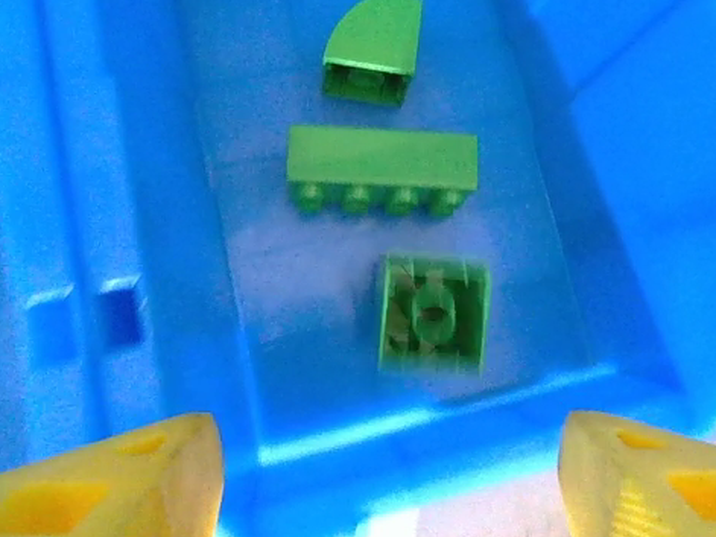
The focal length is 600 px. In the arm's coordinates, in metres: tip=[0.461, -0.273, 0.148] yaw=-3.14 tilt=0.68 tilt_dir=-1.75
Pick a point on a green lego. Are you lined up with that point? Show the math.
Green lego: at (371, 50)
Going straight down, the gripper lands at: (341, 394)
Error right in the picture ≈ 0.007 m
Error up in the picture ≈ 0.114 m
Picture right, in the arm's axes = (cos(yaw), sin(yaw)) = (cos(-3.14), sin(-3.14)) = (-1.000, -0.002)
Picture up, in the arm's axes = (-sin(yaw), cos(yaw)) = (0.002, -1.000)
Move = error right × picture right + error up × picture up = 0.007 × (-1.000, -0.002) + 0.114 × (0.002, -1.000) = (-0.007, -0.114) m
Target = tip + move = (0.461, -0.273) + (-0.007, -0.114) = (0.454, -0.387) m
Distance to move = √((-0.007)² + (-0.114)²) = 0.114 m
Lined up (within 0.02 m)? 0.114 ≥ 0.02, so no
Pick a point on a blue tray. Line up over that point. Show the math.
Blue tray: at (111, 31)
Going straight down, the gripper lands at: (341, 394)
Error right in the picture ≈ -0.055 m
Error up in the picture ≈ 0.079 m
Picture right, in the arm's axes = (cos(yaw), sin(yaw)) = (cos(-3.14), sin(-3.14)) = (-1.000, -0.002)
Picture up, in the arm's axes = (-sin(yaw), cos(yaw)) = (0.002, -1.000)
Move = error right × picture right + error up × picture up = -0.055 × (-1.000, -0.002) + 0.079 × (0.002, -1.000) = (0.055, -0.079) m
Target = tip + move = (0.461, -0.273) + (0.055, -0.079) = (0.516, -0.352) m
Distance to move = √(0.055² + (-0.079)²) = 0.096 m
Already lined up (within 0.02 m)? 0.096 ≥ 0.02, so no
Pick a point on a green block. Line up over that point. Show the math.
Green block: at (358, 169)
Going straight down, the gripper lands at: (341, 394)
Error right in the picture ≈ 0.002 m
Error up in the picture ≈ 0.073 m
Picture right, in the arm's axes = (cos(yaw), sin(yaw)) = (cos(-3.14), sin(-3.14)) = (-1.000, -0.002)
Picture up, in the arm's axes = (-sin(yaw), cos(yaw)) = (0.002, -1.000)
Move = error right × picture right + error up × picture up = 0.002 × (-1.000, -0.002) + 0.073 × (0.002, -1.000) = (-0.002, -0.073) m
Target = tip + move = (0.461, -0.273) + (-0.002, -0.073) = (0.459, -0.346) m
Distance to move = √((-0.002)² + (-0.073)²) = 0.073 m
Already lined up (within 0.02 m)? 0.073 ≥ 0.02, so no
